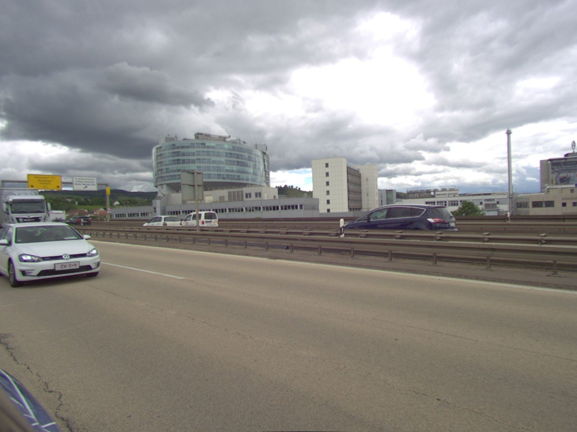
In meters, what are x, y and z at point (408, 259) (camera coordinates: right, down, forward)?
(3.51, 1.23, 10.33)

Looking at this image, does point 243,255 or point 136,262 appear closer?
point 136,262

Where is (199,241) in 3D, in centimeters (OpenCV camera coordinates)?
(-445, 125, 1838)

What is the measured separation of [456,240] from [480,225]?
1429 millimetres

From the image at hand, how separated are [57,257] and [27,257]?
630 millimetres

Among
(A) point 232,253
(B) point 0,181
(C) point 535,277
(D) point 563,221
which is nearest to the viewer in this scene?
(C) point 535,277

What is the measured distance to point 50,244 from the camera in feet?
32.4

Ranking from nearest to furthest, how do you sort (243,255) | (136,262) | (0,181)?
(136,262) → (243,255) → (0,181)

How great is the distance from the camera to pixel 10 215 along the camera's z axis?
2913 centimetres

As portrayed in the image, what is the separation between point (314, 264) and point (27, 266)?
7.41m

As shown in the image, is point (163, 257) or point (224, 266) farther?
point (163, 257)

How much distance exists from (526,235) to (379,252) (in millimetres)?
4042

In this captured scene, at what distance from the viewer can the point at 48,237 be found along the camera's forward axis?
407 inches

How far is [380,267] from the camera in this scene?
31.2ft

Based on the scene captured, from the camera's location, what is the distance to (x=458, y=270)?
835 cm

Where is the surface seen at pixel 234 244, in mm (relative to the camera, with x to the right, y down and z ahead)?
(-2429, 1269, 16355)

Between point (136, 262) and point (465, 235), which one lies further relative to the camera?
point (136, 262)

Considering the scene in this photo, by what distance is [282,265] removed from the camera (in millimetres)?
10439

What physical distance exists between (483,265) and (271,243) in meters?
8.17

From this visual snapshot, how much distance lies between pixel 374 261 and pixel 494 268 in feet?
10.2

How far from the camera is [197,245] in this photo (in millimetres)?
16885

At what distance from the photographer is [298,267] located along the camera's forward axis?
1003 cm

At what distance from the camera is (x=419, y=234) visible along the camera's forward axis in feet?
35.4
